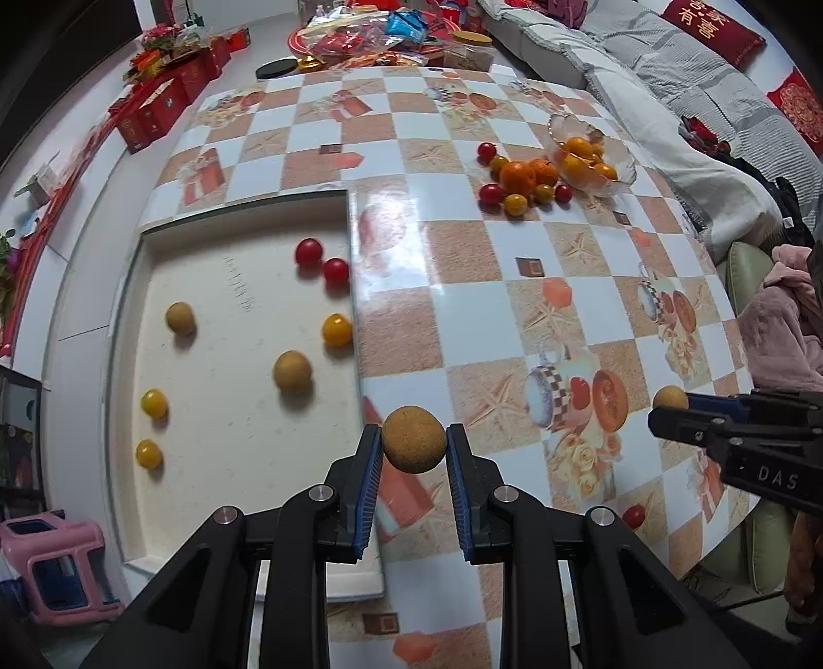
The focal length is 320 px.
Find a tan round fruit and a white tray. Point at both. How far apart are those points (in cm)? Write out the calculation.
Tan round fruit: at (414, 438), depth ≈ 11.0 cm
White tray: at (231, 288), depth ≈ 22.6 cm
Gap across the image ≈ 17.1 cm
Depth gap = 22.6 - 11.0 = 11.6 cm
Total distance = √(gap across the image² + depth gap²) = √(17.1² + 11.6²) = 20.7 cm
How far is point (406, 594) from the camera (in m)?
0.17
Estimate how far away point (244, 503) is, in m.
0.18
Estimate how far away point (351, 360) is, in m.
0.22
